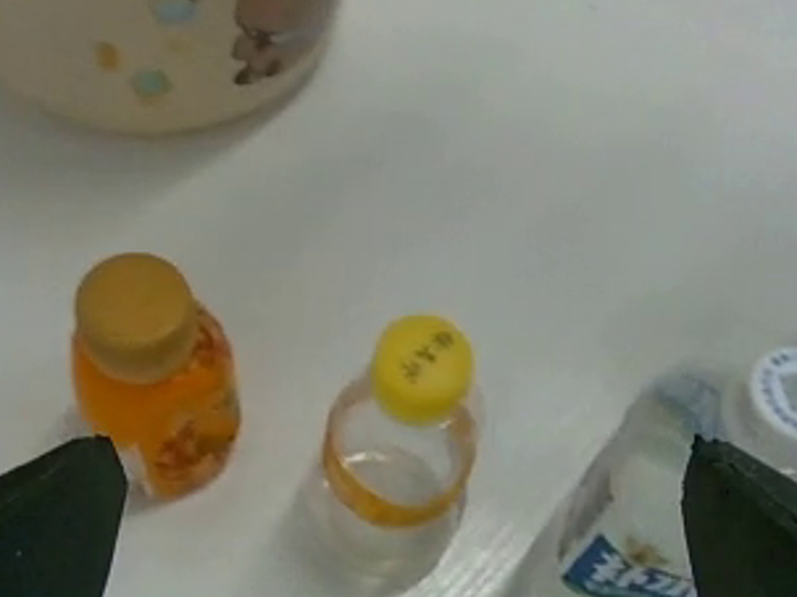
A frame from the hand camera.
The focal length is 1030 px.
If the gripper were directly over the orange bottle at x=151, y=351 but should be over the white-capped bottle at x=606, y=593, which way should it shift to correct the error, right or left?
Right.
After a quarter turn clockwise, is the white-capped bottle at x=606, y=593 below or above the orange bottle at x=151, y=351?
Below.
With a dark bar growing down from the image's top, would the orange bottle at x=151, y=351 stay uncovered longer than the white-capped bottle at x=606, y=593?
No.
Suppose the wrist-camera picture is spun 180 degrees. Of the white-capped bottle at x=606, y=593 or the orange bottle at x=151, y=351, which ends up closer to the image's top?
The white-capped bottle.
